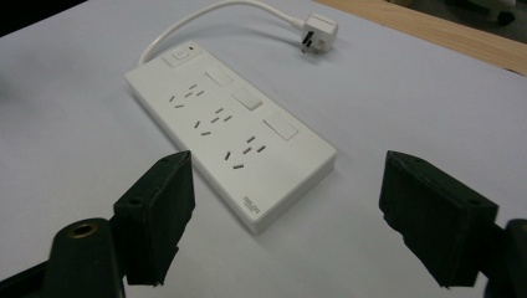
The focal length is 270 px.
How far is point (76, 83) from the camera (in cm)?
31.5
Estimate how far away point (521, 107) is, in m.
0.25
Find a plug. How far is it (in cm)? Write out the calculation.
Position in the image: (321, 27)
Edge pixels: (311, 53), (324, 16)
Apparent span = sqrt((324 - 311)**2 + (53 - 16)**2) = 39 px
Real span ~ 4.3 cm
Distance = focal length * real span / apparent span = 270 * 4.3 / 39 = 29.8 cm
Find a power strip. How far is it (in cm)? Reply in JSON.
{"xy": [262, 158], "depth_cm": 20.7}
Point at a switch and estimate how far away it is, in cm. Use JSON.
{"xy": [282, 127], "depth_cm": 22.2}
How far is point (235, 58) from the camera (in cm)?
32.1
